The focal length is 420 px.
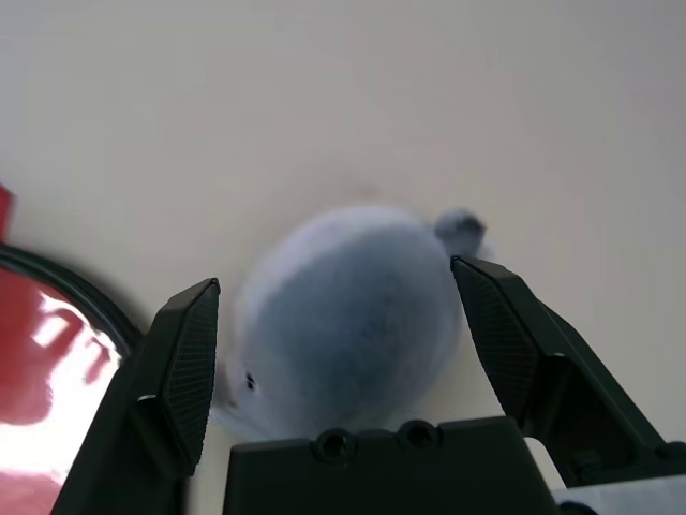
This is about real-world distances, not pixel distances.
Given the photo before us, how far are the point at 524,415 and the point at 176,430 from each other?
0.072 metres

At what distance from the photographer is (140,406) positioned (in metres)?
0.077

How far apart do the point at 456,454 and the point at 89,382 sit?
0.138m

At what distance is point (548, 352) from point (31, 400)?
163mm

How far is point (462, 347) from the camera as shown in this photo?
0.189 m

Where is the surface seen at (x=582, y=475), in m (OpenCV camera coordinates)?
(0.038, 0.034, 0.065)

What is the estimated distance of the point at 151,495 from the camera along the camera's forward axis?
0.080 metres

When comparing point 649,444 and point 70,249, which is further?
point 70,249

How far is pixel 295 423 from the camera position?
16.6cm

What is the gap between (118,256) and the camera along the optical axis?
155 millimetres

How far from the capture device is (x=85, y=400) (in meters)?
0.149

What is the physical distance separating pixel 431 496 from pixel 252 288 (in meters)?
0.123

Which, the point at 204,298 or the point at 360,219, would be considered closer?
the point at 204,298

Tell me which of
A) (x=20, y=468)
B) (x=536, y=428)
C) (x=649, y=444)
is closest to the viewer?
(x=649, y=444)

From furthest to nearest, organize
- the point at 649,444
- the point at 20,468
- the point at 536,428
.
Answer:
the point at 20,468 → the point at 536,428 → the point at 649,444

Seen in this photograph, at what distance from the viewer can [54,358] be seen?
0.147m

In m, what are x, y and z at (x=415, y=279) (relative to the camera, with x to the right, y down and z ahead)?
(0.033, 0.009, 0.179)

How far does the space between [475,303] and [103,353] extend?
0.129 metres

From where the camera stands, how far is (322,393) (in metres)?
0.167

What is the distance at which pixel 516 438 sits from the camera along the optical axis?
0.063 meters

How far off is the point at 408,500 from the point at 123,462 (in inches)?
1.90

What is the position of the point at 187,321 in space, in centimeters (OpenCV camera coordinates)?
(-3.5, 1.5, 9.8)

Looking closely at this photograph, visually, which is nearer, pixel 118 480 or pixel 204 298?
pixel 118 480
